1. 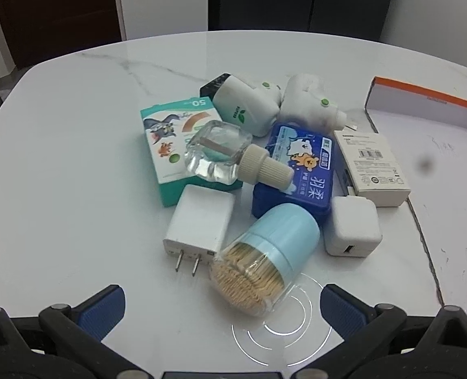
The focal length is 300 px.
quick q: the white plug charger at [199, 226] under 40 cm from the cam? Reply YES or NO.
YES
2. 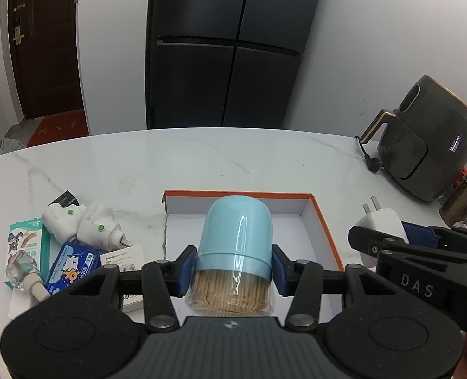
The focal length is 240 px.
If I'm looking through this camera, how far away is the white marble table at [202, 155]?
about 47.2 cm
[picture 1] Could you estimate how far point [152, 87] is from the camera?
about 36.3 cm
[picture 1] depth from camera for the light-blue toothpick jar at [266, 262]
about 17.7 cm
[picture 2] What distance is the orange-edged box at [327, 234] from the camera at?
about 31.9 cm
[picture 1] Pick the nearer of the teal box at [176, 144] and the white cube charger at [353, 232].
the white cube charger
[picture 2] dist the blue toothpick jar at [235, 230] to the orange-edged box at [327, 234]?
about 23.9 cm
